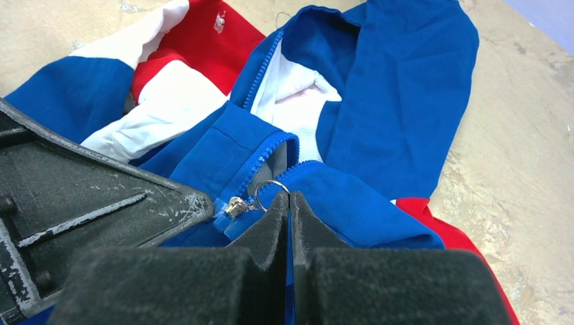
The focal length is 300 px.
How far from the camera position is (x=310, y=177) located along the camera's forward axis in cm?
18.3

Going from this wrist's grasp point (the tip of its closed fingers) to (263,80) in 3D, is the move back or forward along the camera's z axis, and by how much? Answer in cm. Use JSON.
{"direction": "forward", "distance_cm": 11.9}

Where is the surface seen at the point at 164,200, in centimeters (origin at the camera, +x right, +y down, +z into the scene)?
(-6.2, 1.6, 14.1)

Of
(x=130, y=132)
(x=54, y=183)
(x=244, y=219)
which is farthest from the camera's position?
(x=130, y=132)

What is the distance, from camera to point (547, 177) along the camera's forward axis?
0.360m

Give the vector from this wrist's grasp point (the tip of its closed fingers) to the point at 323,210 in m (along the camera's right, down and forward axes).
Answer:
(0.020, 0.010, 0.022)

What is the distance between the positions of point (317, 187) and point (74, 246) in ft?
0.400

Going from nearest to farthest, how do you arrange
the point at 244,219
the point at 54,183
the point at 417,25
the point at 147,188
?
1. the point at 54,183
2. the point at 147,188
3. the point at 244,219
4. the point at 417,25

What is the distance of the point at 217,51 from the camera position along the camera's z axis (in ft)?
0.975

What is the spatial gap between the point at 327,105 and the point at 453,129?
13.5 centimetres

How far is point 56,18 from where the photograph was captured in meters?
0.294

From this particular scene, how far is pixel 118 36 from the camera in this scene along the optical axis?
24.1 centimetres

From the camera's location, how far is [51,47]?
0.927 ft

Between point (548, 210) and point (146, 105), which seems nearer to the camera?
point (146, 105)

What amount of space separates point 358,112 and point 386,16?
13.3 cm

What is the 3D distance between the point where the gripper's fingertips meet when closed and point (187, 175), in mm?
60

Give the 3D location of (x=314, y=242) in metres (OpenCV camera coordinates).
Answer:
(0.006, 0.021, 0.082)

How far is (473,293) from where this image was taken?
3.1 cm

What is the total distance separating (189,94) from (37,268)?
0.157 m

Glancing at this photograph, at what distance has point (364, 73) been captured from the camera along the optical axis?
32.3 centimetres

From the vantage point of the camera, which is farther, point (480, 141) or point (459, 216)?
point (480, 141)

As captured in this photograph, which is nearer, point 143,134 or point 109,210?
point 109,210

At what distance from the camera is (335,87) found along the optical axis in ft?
1.031

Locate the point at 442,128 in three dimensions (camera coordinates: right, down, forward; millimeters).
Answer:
(158, -41, 308)

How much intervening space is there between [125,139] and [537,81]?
525 mm

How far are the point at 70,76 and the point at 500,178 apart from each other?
1.473ft

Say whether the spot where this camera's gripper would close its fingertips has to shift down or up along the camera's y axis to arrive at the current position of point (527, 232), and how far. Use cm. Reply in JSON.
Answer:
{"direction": "down", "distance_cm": 5.8}
